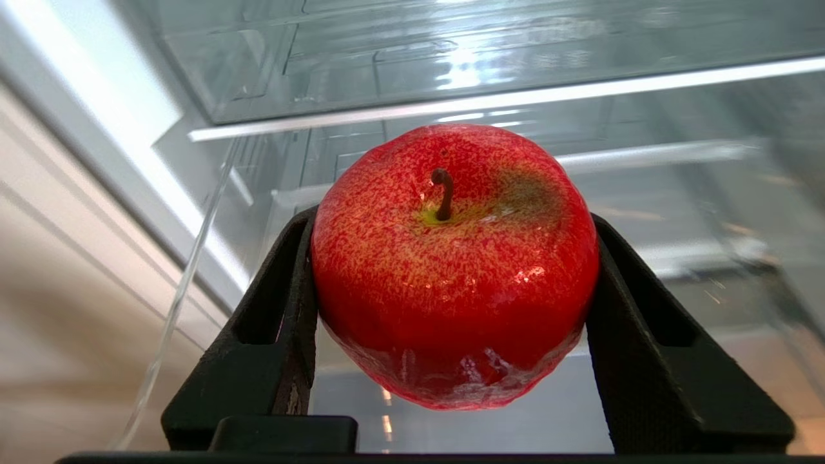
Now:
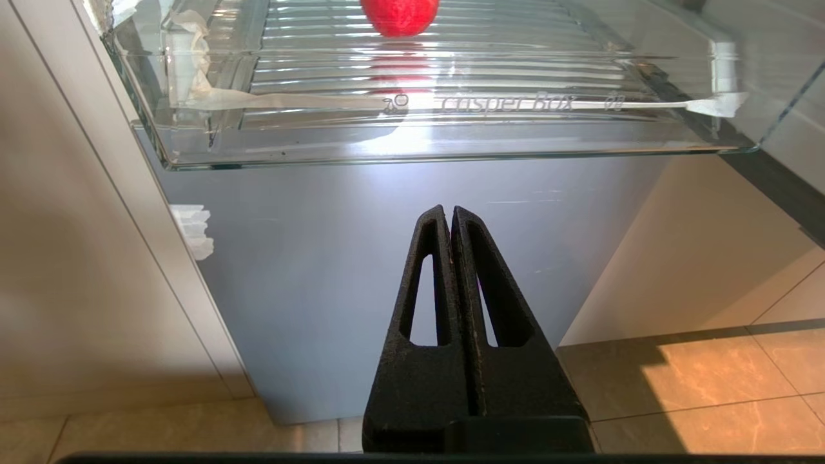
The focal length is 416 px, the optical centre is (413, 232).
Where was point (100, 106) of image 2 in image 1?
[175, 320]
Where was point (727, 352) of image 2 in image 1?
out of view
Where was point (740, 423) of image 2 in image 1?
out of view
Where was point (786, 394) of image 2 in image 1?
out of view
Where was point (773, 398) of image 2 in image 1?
out of view
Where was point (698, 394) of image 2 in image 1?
out of view
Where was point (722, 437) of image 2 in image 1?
out of view
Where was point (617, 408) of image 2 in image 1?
out of view
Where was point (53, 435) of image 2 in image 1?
out of view
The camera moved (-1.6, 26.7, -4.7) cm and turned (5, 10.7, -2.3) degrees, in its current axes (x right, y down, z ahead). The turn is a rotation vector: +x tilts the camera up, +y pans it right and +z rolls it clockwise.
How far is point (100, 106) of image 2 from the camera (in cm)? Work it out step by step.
Same point in image 1: (175, 320)
Lens distortion: small
Without the rotation = (175, 320) rotated by (-5, -10.7, 2.3) degrees = (45, 361)
Parallax in y = 361 - 106 = 255 px
Pixels from centre = 361 - 232 = 129 px
Depth = (focal length · move down - pixels from centre · move ahead) / parallax = (416 · 26.7 - 129 · (-4.7)) / 255 = (11107.2 - (-606.3)) / 255 = 11713.5 / 255 = 45.9 cm
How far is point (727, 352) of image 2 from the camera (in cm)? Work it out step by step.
Same point in image 1: out of view, so can't triangulate
Depth by eye ≈ 112.3 cm
